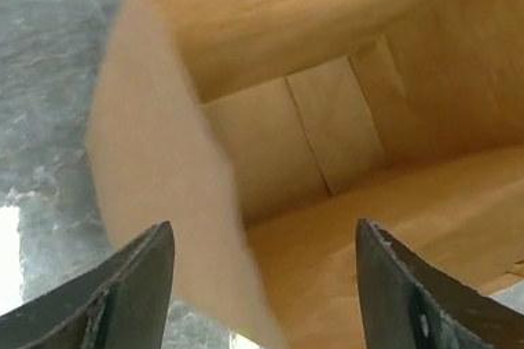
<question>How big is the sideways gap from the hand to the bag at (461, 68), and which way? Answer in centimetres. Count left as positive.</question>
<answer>-14.4</answer>
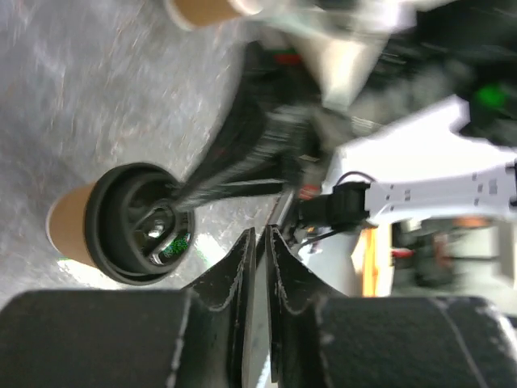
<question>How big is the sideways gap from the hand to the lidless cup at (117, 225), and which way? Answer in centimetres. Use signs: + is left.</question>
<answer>+9.1</answer>
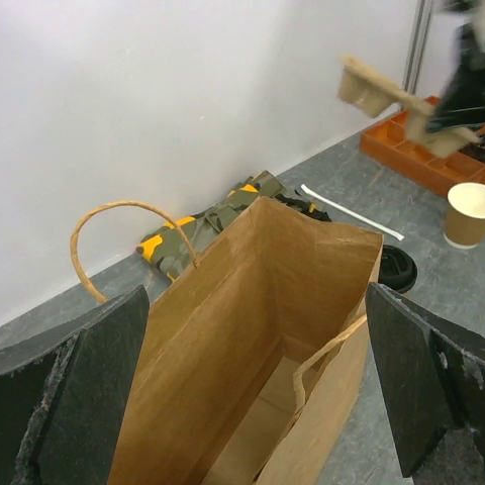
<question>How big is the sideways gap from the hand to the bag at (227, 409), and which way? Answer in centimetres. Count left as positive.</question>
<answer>+3.7</answer>
